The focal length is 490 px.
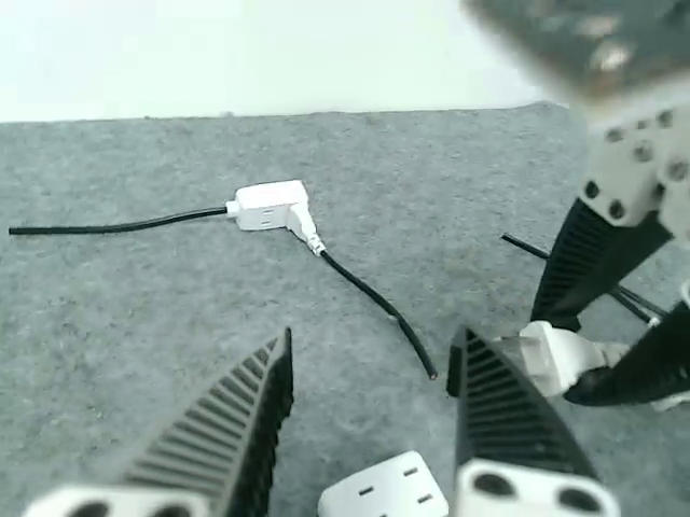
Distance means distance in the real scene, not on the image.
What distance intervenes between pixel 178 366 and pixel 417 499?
4.65 inches

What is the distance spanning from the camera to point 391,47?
426 mm

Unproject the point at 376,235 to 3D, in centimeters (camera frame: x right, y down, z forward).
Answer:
(2.8, -1.3, 30.9)

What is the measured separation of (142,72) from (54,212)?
14.4 cm

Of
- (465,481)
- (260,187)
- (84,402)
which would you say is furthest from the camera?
(260,187)

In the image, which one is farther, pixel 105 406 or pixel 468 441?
pixel 105 406

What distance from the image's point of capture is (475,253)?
322 mm

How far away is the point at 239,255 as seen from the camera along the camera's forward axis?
27.3 centimetres

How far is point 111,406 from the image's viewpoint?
205 millimetres

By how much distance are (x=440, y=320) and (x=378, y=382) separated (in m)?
0.058

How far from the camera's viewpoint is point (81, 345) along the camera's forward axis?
0.218 metres

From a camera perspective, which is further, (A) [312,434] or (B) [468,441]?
(A) [312,434]

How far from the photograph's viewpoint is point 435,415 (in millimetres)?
241

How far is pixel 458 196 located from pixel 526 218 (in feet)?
0.170

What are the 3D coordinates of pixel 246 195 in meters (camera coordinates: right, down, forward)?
(-0.050, -0.035, 0.283)

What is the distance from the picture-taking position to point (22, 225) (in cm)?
25.7

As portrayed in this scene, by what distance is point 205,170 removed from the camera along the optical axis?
0.329 metres

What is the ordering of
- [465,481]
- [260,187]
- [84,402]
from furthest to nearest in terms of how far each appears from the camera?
1. [260,187]
2. [84,402]
3. [465,481]

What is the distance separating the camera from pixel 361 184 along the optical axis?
0.343 m

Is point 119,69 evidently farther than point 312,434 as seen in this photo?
Yes

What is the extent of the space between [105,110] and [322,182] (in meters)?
0.175

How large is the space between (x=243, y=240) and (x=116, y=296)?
7.4 cm

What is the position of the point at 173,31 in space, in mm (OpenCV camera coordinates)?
(-114, -160, 351)
